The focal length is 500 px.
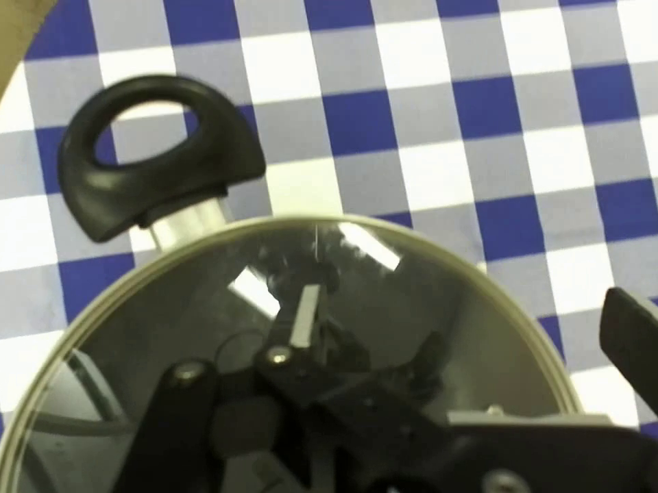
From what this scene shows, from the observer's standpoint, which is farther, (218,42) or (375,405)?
(218,42)

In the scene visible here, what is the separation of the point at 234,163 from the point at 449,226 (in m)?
0.162

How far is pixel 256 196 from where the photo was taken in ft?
1.069

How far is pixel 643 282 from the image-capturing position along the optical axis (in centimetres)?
33.0

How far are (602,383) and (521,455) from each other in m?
0.291

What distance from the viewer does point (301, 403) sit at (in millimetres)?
101

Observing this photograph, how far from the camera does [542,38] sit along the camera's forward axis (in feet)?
1.098

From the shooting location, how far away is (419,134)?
330 millimetres

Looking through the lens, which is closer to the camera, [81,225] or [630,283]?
[81,225]

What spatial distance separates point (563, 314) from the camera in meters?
0.328

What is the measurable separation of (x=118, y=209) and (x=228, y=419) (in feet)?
0.458

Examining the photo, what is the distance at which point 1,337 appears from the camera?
316mm

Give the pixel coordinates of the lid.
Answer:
[476,322]

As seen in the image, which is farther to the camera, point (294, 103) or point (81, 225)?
point (294, 103)

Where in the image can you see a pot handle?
[160,181]

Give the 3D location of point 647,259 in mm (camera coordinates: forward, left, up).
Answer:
(331, -219, -9)

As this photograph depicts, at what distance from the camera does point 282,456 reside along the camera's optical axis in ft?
0.366

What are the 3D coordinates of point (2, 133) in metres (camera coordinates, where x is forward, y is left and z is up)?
(0.321, 0.197, 0.068)
